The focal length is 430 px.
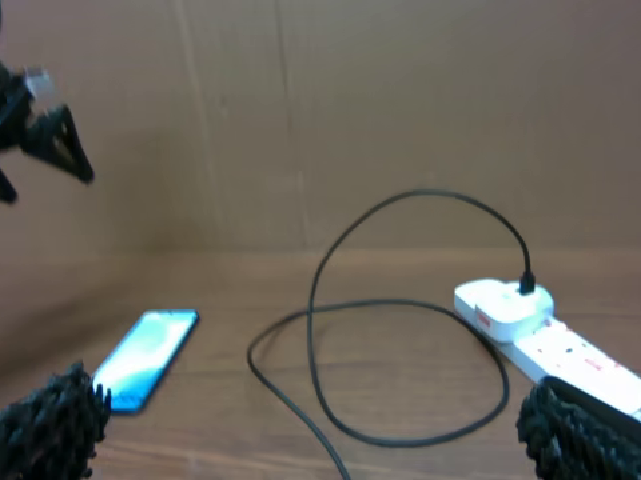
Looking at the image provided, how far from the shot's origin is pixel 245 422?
0.388m

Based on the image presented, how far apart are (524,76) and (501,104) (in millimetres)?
41

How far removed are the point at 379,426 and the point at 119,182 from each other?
0.573m

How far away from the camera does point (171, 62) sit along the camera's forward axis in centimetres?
61.2

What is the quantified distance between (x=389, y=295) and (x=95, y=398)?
47.9cm

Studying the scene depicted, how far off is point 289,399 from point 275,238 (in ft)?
1.102

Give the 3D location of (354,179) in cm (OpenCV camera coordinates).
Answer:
(5.0, -8.9, 63.3)

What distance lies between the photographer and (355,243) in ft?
2.222

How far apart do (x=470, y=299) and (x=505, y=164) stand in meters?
0.218

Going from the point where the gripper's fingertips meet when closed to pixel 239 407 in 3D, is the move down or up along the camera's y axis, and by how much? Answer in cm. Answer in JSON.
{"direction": "down", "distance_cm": 12.3}

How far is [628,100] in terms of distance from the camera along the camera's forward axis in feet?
1.714

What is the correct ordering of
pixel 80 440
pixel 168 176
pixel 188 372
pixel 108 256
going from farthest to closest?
pixel 108 256 > pixel 168 176 > pixel 188 372 > pixel 80 440

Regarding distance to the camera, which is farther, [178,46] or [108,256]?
[108,256]

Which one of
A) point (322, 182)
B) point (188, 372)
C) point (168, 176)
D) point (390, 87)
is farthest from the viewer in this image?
point (168, 176)

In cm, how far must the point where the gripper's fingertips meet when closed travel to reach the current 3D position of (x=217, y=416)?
34.4

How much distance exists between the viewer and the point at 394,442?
1.145ft

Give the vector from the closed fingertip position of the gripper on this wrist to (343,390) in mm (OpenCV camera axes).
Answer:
(22, 108, 315)

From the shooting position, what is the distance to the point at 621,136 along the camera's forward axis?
21.26 inches

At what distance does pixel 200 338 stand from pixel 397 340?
22.9cm

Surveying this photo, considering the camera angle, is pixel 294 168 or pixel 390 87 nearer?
pixel 390 87

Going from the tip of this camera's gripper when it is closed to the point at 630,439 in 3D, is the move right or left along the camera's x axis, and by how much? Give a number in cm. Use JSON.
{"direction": "right", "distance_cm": 4.8}

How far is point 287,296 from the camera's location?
574 mm

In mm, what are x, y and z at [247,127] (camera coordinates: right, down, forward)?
(-106, -164, 631)

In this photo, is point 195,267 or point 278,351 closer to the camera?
point 278,351

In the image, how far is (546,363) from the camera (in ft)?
1.233

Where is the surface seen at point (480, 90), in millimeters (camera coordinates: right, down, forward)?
(204, -192, 551)

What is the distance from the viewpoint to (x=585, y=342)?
39.5cm
